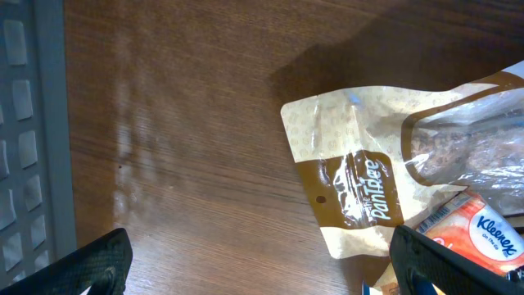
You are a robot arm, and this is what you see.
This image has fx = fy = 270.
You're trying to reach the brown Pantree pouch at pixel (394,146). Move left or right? right
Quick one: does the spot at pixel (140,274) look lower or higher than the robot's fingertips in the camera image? lower
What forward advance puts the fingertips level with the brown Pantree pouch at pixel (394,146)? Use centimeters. 8.6cm
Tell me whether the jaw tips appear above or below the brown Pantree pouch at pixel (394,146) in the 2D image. below
